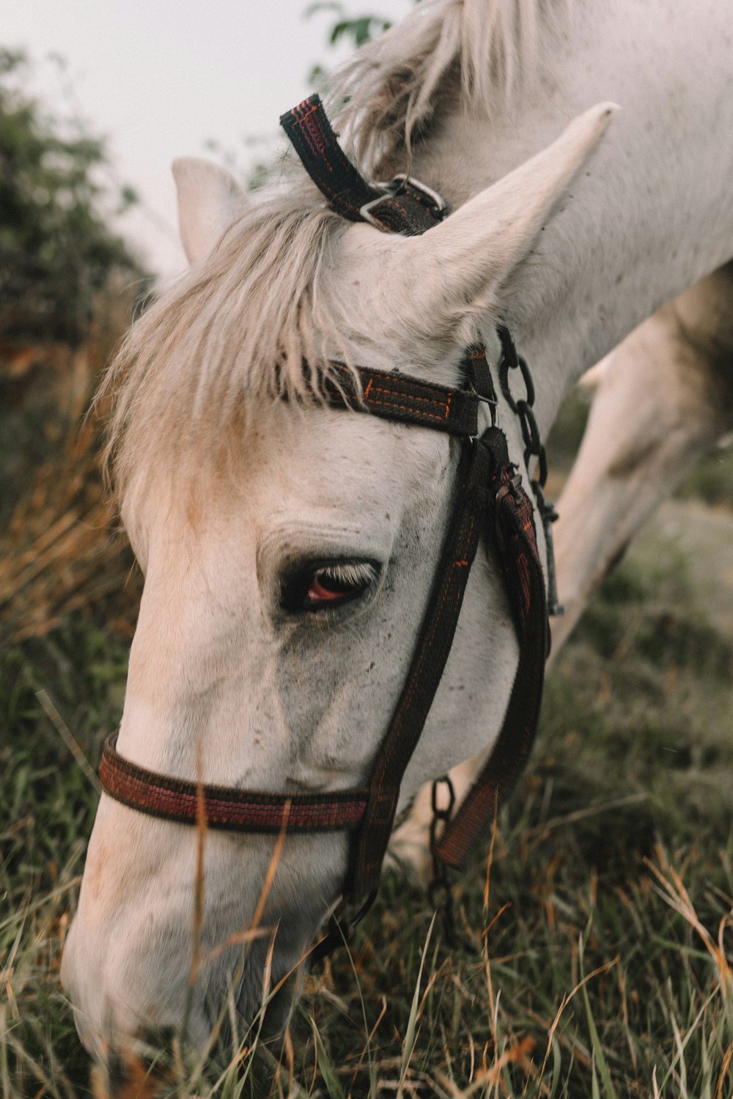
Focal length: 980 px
What's the depth of the red leather strap at (226, 801) in this frame in centimeters? 58.9
What's the range from the camera to pixel (376, 80) in centimeters? 72.5
What's the camera depth reading for the metal buckle at (396, 190) in centimeters? 69.8
